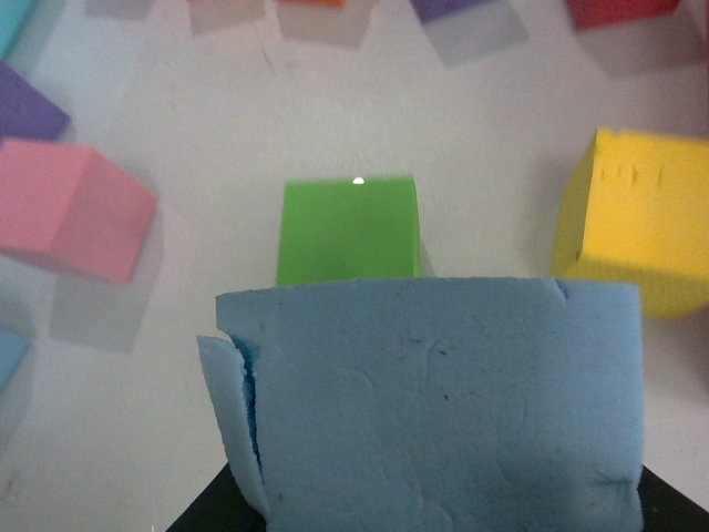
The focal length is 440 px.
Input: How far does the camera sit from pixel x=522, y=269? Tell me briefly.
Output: Close to 9.6 inches.
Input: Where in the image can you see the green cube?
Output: x=349, y=233
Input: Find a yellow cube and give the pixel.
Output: x=637, y=221
